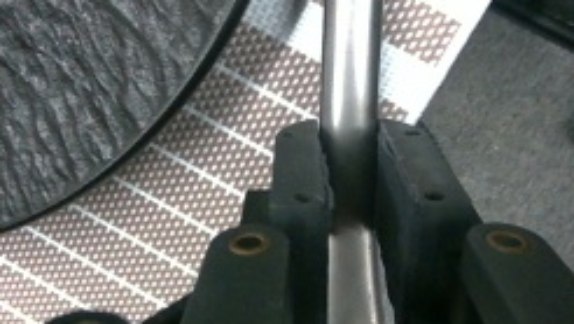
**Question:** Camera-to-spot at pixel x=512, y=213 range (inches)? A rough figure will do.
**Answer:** 29 in

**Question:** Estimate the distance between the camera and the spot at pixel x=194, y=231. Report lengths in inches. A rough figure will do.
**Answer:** 5 in

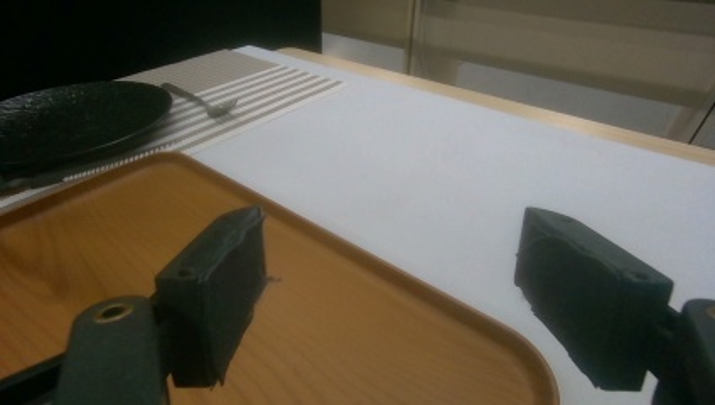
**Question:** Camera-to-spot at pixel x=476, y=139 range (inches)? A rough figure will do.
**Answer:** 16 in

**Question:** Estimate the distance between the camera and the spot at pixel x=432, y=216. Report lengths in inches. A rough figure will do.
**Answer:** 12 in

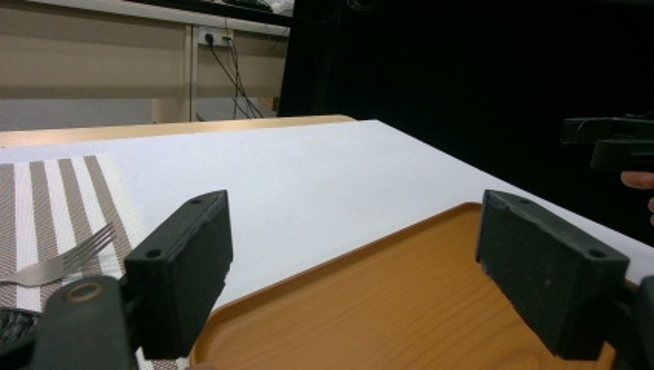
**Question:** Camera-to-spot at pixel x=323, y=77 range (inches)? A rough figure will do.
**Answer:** 58 in

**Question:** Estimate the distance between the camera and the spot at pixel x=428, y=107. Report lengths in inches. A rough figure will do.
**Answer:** 48 in

